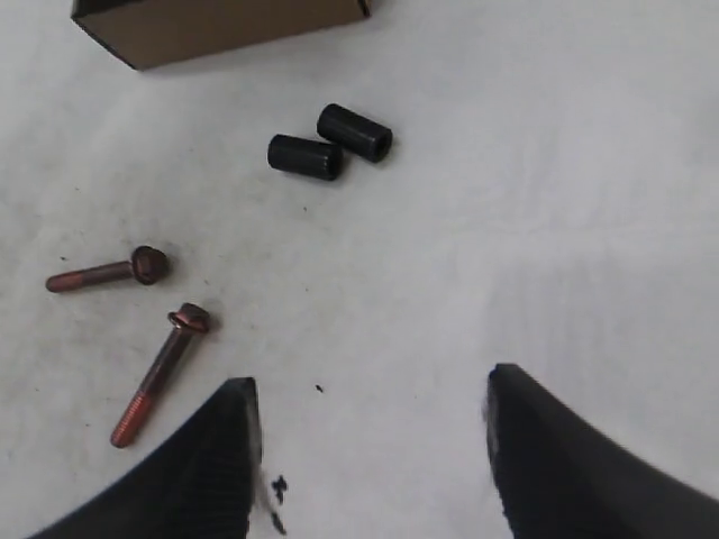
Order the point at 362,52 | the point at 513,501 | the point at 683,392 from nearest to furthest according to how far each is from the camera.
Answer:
the point at 513,501
the point at 683,392
the point at 362,52

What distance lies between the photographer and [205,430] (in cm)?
9.3

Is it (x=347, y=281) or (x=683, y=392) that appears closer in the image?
(x=683, y=392)

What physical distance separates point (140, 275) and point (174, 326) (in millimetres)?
30

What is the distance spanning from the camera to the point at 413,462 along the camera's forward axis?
22.2 cm

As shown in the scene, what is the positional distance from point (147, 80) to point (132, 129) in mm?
32

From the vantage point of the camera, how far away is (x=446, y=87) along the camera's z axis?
0.26 m

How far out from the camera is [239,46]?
30.8 centimetres

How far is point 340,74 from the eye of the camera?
0.28m

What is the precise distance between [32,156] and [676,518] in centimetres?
37.4

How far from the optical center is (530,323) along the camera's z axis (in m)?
0.22

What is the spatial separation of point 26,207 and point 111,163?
0.203 feet

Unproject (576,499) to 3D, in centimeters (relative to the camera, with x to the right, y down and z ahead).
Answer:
(2.7, 3.2, 7.0)

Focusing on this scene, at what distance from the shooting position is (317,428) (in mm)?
238

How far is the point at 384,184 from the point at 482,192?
0.151ft

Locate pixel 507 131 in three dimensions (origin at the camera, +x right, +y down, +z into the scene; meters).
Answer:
(0.065, -0.051, 0.247)

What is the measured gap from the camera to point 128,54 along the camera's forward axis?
31.1cm

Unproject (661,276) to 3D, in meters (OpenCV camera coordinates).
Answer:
(0.114, 0.012, 0.211)

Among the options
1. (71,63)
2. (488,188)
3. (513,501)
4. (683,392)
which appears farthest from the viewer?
(71,63)

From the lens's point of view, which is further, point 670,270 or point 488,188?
point 488,188

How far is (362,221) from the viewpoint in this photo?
0.844 feet

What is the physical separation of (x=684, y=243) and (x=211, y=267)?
0.689 feet

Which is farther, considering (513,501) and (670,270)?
(670,270)
